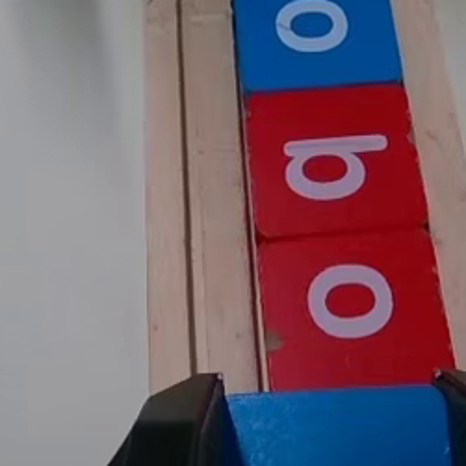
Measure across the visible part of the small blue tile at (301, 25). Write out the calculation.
Real span ≈ 3.0 cm
Edge pixels: (235, 31), (393, 19)
Span in the image = sqrt((393 - 235)^2 + (31 - 19)^2) = 158 px
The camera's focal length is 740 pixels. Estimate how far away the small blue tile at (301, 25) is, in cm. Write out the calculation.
Distance = focal length * real span / span in the image = 740 * 3.0 / 158 = 14.1 cm
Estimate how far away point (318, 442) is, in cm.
9.5
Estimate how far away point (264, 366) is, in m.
0.114
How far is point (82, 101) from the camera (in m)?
0.163
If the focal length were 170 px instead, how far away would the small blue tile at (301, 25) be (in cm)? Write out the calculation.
Distance = focal length * real span / span in the image = 170 * 3.0 / 158 = 3.2 cm
